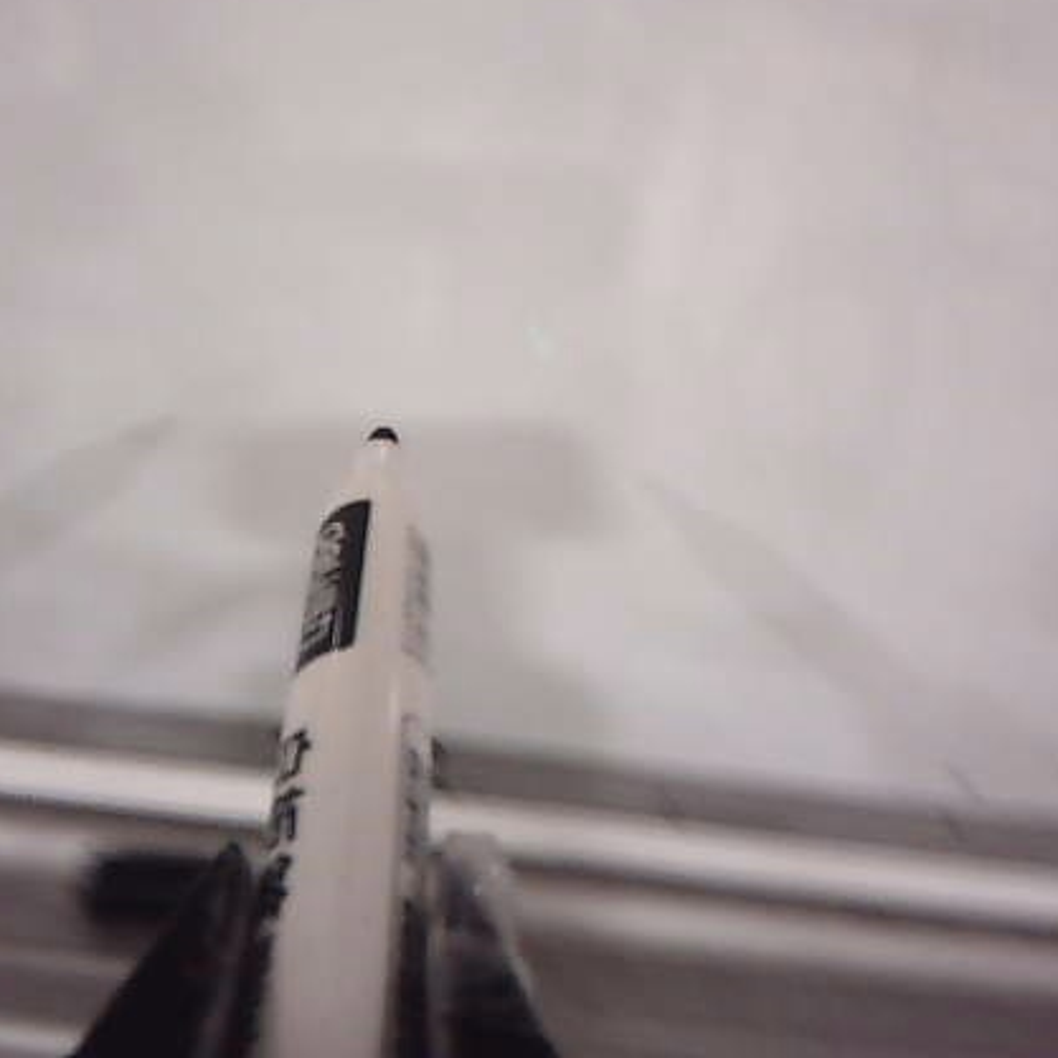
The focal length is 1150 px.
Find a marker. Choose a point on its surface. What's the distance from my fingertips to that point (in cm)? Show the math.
Where the fingertips would meet: pixel (327, 894), depth ~ 9.6 cm
Marker: pixel (338, 891), depth ~ 9.1 cm
Ahead = object depth - fingertip depth = 9.1 - 9.6 = -0.5 cm
Right of the fingertips ~ 0.1 cm
Down from the fingertips ~ -0.2 cm
Distance = sqrt(ahead**2 + right**2 + down**2) = sqrt((-0.5)**2 + 0.1**2 + (-0.2)**2) = 0.5 cm
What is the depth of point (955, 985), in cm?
29.2
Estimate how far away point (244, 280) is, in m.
0.237
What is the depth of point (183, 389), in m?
0.250
